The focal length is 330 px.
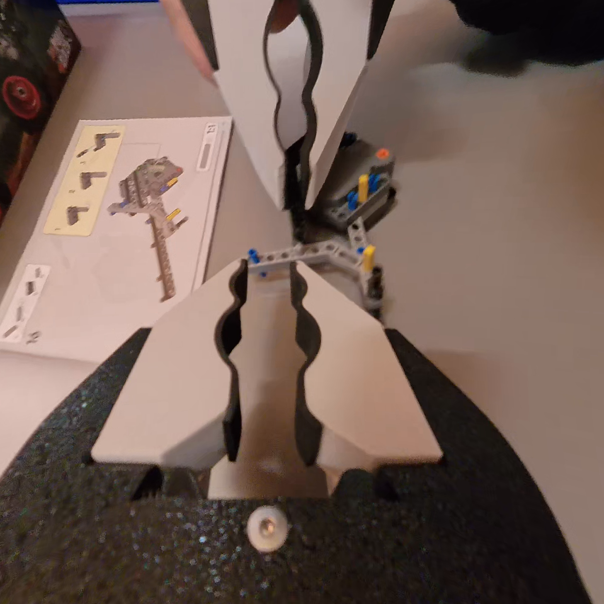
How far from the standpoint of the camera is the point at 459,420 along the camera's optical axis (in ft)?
0.245

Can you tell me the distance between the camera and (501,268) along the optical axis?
204 millimetres

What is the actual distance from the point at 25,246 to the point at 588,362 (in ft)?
1.125

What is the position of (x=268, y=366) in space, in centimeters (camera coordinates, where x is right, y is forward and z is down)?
(-2.0, 18.4, 3.5)

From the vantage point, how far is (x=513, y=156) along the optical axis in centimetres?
23.3

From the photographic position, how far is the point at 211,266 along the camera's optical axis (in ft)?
0.680

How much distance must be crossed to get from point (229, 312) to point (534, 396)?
0.535ft

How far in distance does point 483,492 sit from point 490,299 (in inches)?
6.16

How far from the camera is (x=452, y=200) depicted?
222mm

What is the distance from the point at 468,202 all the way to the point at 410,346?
16.6cm

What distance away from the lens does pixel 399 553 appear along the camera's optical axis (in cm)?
4.9

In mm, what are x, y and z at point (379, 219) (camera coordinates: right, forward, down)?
(47, 216, -53)

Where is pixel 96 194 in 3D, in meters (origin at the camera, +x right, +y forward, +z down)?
(-0.149, 0.226, -0.078)

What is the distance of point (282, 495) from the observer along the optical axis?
161 mm

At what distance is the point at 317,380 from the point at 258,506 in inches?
1.28

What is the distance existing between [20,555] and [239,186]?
21.8 centimetres

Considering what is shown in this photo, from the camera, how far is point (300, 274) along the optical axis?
123 mm

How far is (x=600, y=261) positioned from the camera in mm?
205
